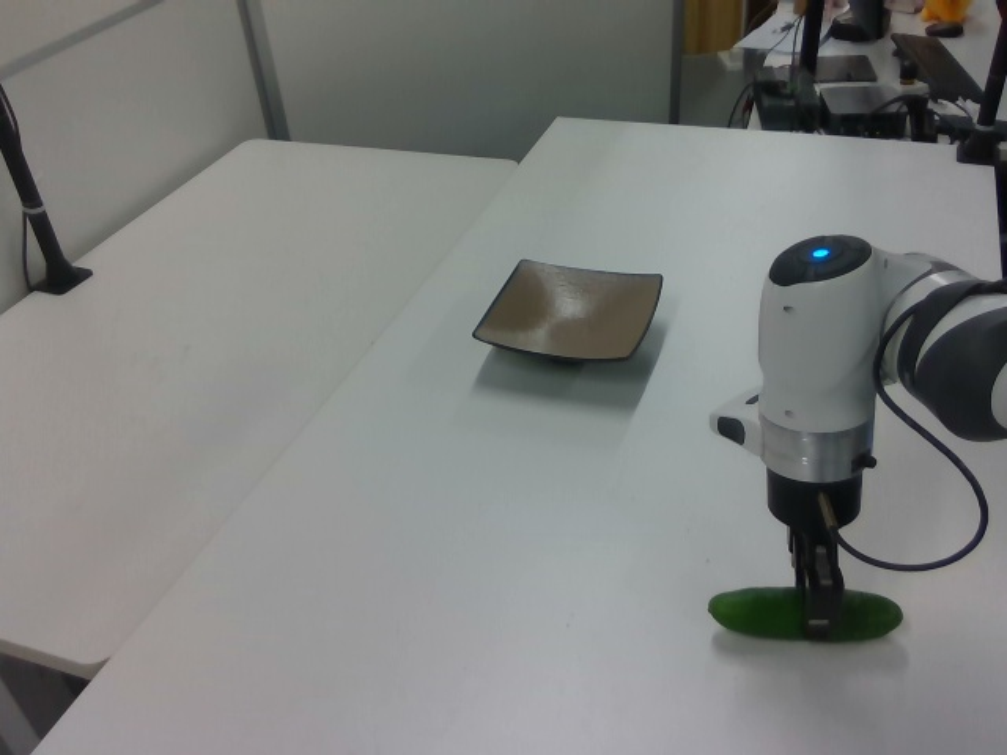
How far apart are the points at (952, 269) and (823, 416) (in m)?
0.144
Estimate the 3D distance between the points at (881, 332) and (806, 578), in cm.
23.1
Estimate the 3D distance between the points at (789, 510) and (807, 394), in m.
0.118
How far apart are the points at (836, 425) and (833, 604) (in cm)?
16.3
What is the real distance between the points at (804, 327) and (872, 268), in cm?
6.2
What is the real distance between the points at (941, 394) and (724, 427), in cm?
19.4
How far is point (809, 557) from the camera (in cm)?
78.6
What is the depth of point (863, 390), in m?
0.717
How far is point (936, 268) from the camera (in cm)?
71.3
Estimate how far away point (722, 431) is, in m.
0.813
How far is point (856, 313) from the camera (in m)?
0.678
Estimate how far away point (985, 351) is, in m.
0.630
